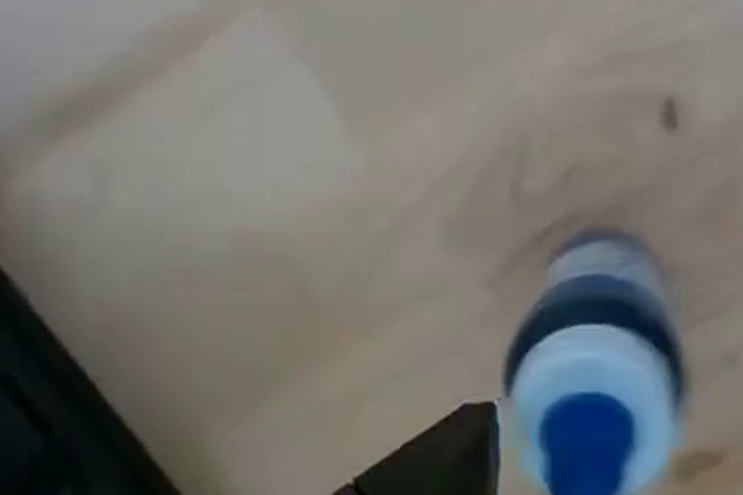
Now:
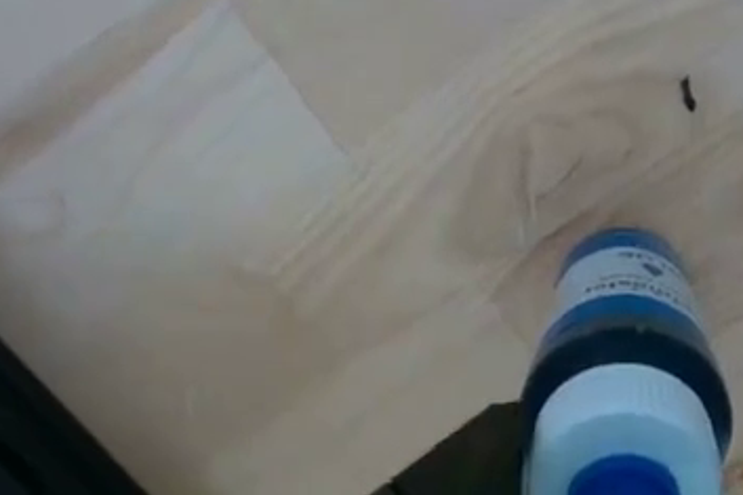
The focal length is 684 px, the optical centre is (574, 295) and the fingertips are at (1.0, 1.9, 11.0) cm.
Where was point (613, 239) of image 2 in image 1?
[596, 237]
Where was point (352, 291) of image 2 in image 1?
[359, 278]
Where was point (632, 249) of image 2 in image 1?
[611, 246]
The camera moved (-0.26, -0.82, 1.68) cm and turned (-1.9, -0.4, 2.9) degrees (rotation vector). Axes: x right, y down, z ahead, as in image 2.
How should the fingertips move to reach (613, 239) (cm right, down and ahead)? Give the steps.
Match in image 1: (596, 237)
Lens distortion: small
With the camera's turn undone = (596, 237) rotated by (1.9, 0.4, -2.9) degrees = (597, 213)
Disparity in y = 213 - 239 = -26 px
Pixels from centre = 213 - 295 = -82 px
Depth = (focal length × move down - pixels from centre × move ahead) / disparity = (684 × (-0.82) - (-82) × 1.68) / (-26) = (-560.88 - (-137.76)) / (-26) = -423.12 / (-26) = 16.3 cm
Right of the camera = (x - centre x) × depth / focal length = (613 - 574) × 16.3 / 684 = 0.9 cm
Down from the camera = (y - centre y) × depth / focal length = (239 - 295) × 16.3 / 684 = -1.3 cm
Offset = (right, down, depth) - fingertips = (0.9, -1.3, 16.3) - (1.0, 1.9, 11.0) = (-0.1, -3.2, 5.3) cm
If I closed now, would that point be between the fingertips? no
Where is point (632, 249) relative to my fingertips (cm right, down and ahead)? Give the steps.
Match in image 1: (611, 246)
Lens distortion: small
With the camera's turn undone = (611, 246) rotated by (1.9, 0.4, -2.9) degrees = (613, 221)
Disparity in y = 221 - 249 = -28 px
Pixels from centre = 221 - 295 = -74 px
Depth = (focal length × move down - pixels from centre × move ahead) / disparity = (684 × (-0.82) - (-74) × 1.68) / (-28) = (-560.88 - (-124.32)) / (-28) = -436.56 / (-28) = 15.6 cm
Right of the camera = (x - centre x) × depth / focal length = (632 - 574) × 15.6 / 684 = 1.3 cm
Down from the camera = (y - centre y) × depth / focal length = (249 - 295) × 15.6 / 684 = -1.0 cm
Offset = (right, down, depth) - fingertips = (1.3, -1.0, 15.6) - (1.0, 1.9, 11.0) = (0.3, -2.9, 4.6) cm
If I closed now, would that point be between the fingertips? no
